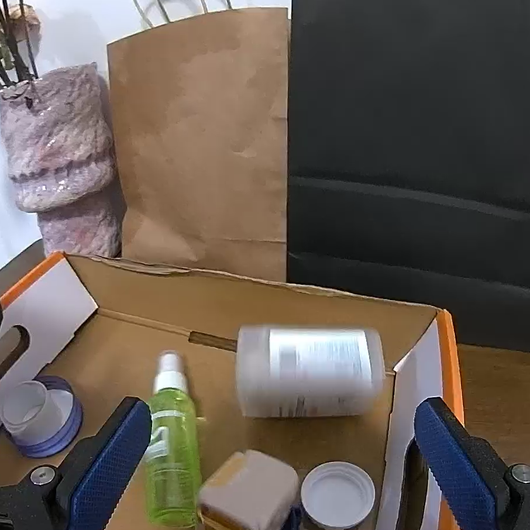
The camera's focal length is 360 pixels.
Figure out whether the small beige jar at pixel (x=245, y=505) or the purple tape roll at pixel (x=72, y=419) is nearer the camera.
The small beige jar is closest.
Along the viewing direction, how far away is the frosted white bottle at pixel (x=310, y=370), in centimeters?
About 20 cm from the camera.
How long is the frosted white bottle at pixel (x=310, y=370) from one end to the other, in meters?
Roughly 0.09 m at its longest.
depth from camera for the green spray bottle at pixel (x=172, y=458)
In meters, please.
About 0.17 m from the camera.
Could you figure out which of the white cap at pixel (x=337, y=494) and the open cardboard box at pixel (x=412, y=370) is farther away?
The open cardboard box is the more distant one.
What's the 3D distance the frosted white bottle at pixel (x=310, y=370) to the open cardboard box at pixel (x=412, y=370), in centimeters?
About 7 cm, straight-line.
